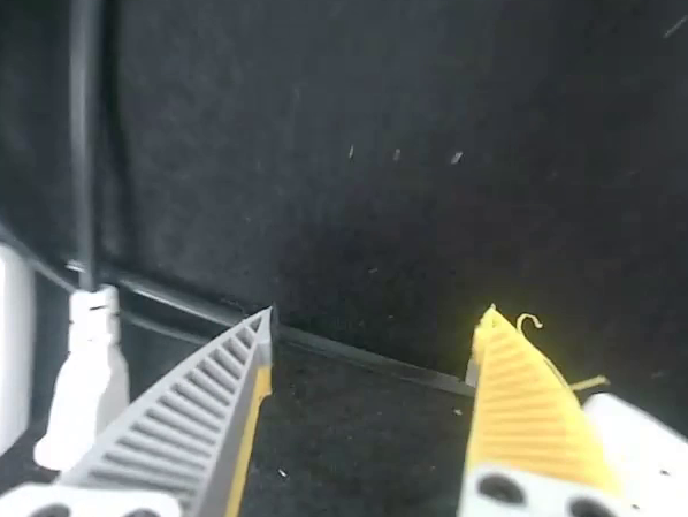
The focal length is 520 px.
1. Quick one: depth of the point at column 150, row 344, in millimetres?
~134 mm
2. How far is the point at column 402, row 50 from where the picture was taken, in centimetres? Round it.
~12 cm
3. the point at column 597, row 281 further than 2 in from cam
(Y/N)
Y
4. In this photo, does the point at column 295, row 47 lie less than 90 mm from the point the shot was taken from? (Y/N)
N
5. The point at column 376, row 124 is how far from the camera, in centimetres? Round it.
~13 cm
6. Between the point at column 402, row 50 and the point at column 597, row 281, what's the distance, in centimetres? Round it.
~8 cm
